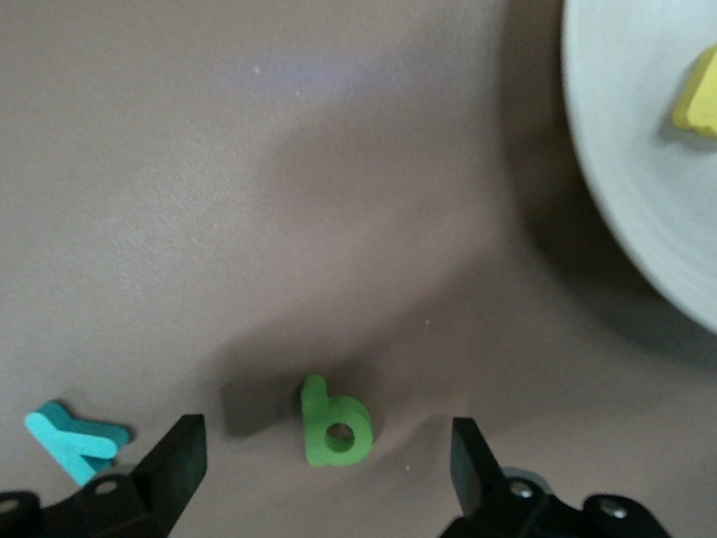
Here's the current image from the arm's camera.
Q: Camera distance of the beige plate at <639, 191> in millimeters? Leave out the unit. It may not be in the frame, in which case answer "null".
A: 131
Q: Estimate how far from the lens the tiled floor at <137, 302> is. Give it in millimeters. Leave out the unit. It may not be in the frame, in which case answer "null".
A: null
